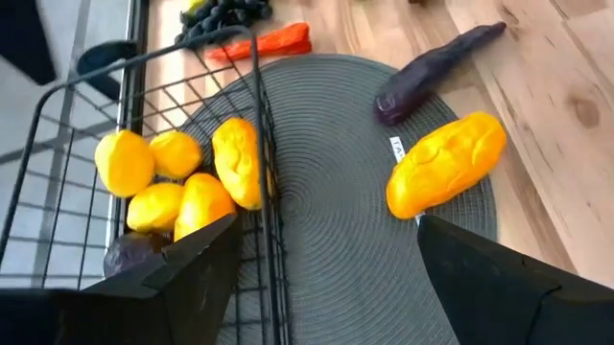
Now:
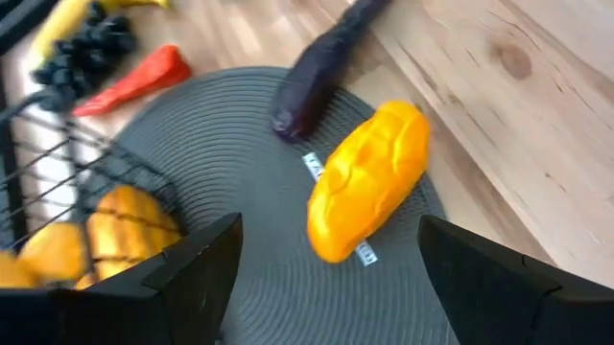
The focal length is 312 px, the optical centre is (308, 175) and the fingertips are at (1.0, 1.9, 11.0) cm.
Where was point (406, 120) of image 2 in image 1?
[490, 127]
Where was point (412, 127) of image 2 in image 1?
[493, 134]
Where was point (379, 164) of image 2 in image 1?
[462, 152]
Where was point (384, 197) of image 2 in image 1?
[459, 178]
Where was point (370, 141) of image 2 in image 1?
[459, 134]
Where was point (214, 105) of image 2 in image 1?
[325, 79]
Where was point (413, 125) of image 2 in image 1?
[495, 132]
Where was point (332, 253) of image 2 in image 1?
[402, 210]
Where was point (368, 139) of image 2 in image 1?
[458, 132]
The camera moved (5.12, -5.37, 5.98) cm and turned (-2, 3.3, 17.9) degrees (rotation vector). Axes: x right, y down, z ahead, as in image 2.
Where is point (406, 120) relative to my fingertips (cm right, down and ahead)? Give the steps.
Match in image 1: (490, 127)
Lens distortion: small
With the camera's turn undone = (490, 127) rotated by (2, -3.3, -17.9) degrees = (444, 68)
Shift in y = 68 - 120 = -52 px
Pixels from centre = 68 - 175 = -107 px
Depth = (focal length * move down - pixels from centre * move ahead) / shift = (312 * (-5.37) - (-107) * 5.98) / (-52) = (-1675.44 - (-639.86)) / (-52) = -1035.58 / (-52) = 19.9 cm
Right of the camera = (x - centre x) * depth / focal length = (406 - 308) * 19.9 / 312 = 6.3 cm
Down from the camera = (y - centre y) * depth / focal length = (120 - 175) * 19.9 / 312 = -3.5 cm
Offset = (right, down, depth) - fingertips = (6.3, -3.5, 19.9) - (1.0, 1.9, 11.0) = (5.3, -5.4, 8.9) cm
Between the fingers? no
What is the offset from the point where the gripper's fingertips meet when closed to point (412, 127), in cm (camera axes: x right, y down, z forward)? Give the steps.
Match in image 1: (493, 134)
Lens distortion: small
With the camera's turn undone = (493, 134) rotated by (2, -3.3, -17.9) degrees = (449, 73)
Shift in y = 73 - 127 = -54 px
Pixels from centre = 73 - 175 = -102 px
Depth = (focal length * move down - pixels from centre * move ahead) / shift = (312 * (-5.37) - (-102) * 5.98) / (-54) = (-1675.44 - (-609.96)) / (-54) = -1065.48 / (-54) = 19.7 cm
Right of the camera = (x - centre x) * depth / focal length = (412 - 308) * 19.7 / 312 = 6.6 cm
Down from the camera = (y - centre y) * depth / focal length = (127 - 175) * 19.7 / 312 = -3.0 cm
Offset = (right, down, depth) - fingertips = (6.6, -3.0, 19.7) - (1.0, 1.9, 11.0) = (5.6, -4.9, 8.7) cm
Between the fingers? no
